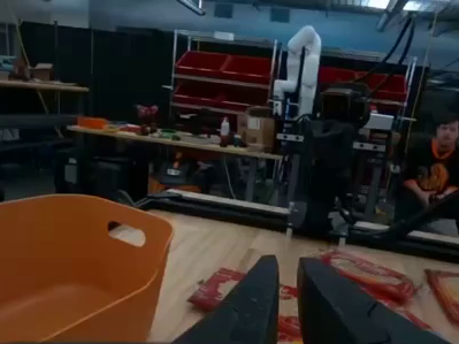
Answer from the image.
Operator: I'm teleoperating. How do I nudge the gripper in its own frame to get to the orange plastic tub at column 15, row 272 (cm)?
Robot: left 27.9 cm, down 14.6 cm, forward 26.0 cm
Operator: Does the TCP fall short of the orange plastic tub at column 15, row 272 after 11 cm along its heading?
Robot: yep
